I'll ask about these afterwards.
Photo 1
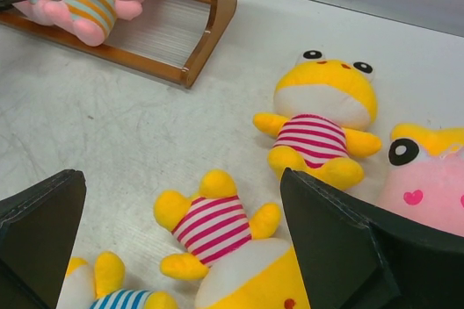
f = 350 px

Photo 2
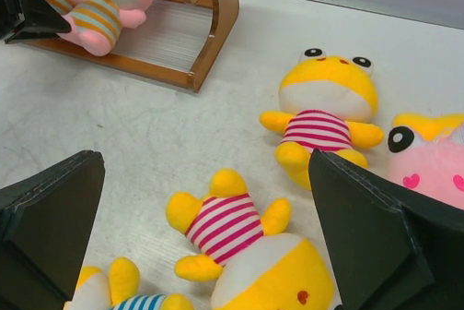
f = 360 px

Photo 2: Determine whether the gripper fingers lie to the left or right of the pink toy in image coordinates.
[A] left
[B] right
A
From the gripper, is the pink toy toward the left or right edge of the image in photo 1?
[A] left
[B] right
B
